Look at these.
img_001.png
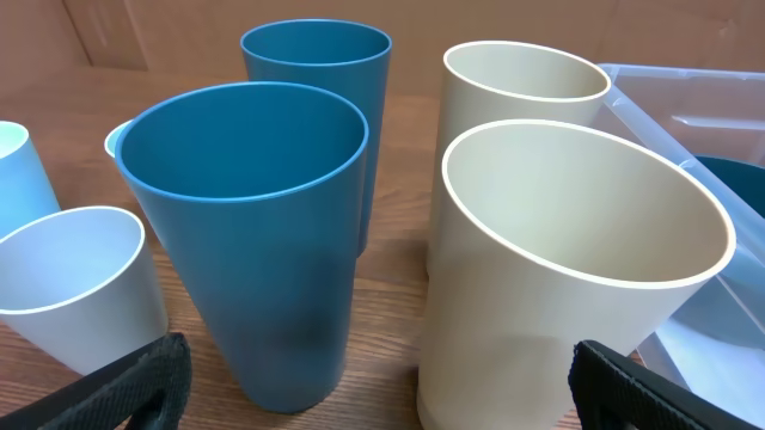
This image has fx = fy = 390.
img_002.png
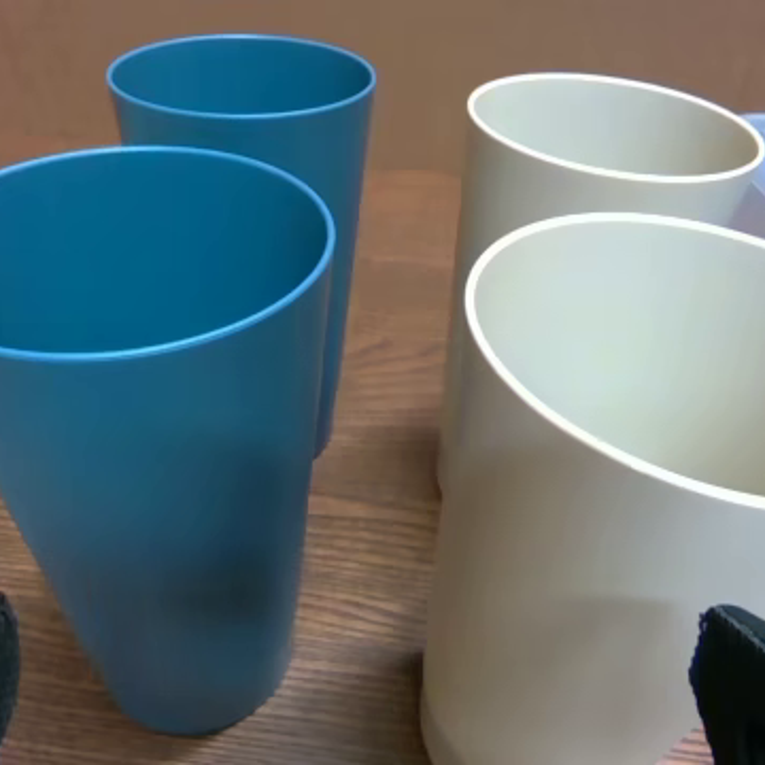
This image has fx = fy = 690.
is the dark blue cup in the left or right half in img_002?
Left
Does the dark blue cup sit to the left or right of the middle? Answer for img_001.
Left
